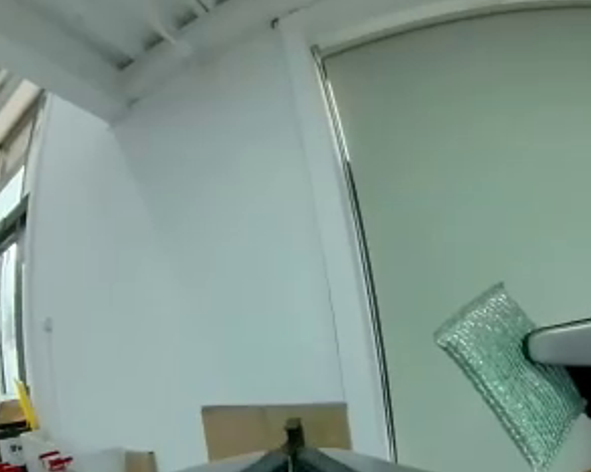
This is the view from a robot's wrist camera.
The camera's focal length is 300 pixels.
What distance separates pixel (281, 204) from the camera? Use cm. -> 121 cm.
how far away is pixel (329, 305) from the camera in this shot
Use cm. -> 103 cm.
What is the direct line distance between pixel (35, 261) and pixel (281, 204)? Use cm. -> 208 cm.
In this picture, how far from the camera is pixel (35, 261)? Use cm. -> 192 cm.
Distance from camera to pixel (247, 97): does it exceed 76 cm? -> Yes.
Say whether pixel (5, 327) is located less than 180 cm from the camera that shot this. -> No.
